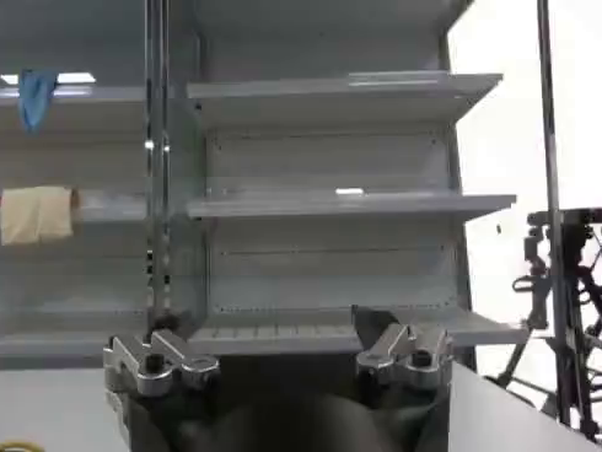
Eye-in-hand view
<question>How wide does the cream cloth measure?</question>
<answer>19.2 centimeters</answer>
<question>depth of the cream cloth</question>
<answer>110.8 centimeters</answer>
